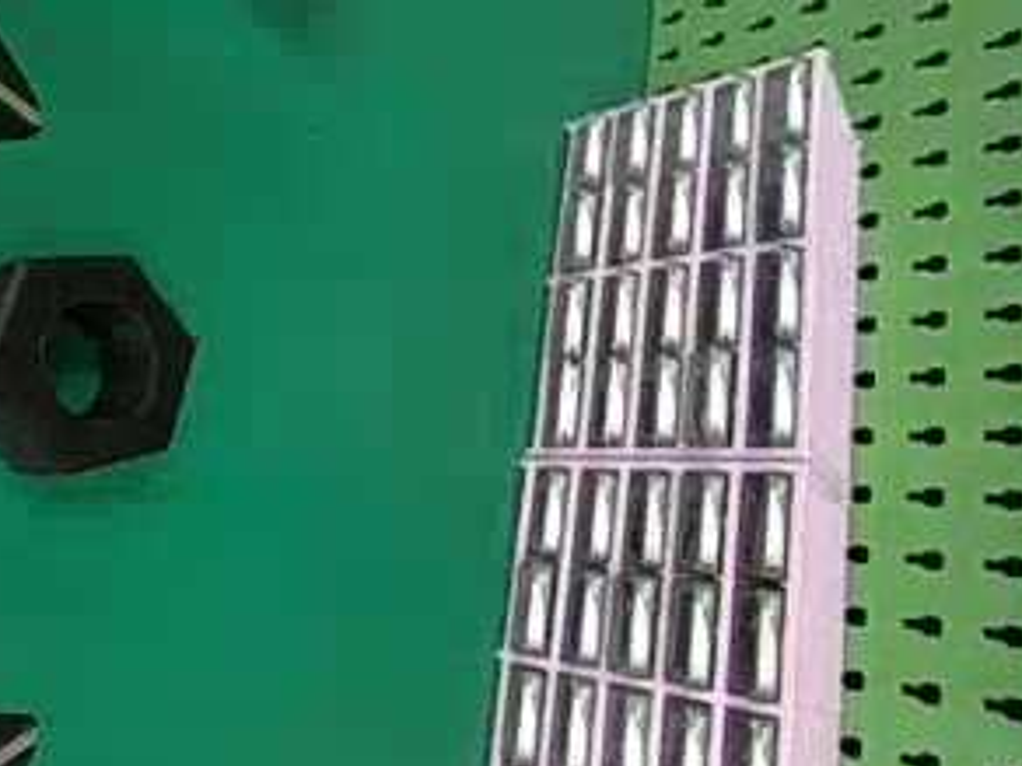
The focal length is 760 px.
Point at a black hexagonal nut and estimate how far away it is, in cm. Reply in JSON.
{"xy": [89, 292], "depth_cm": 30.6}
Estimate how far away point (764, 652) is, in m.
0.50
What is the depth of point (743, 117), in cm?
60.1
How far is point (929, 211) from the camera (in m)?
0.65
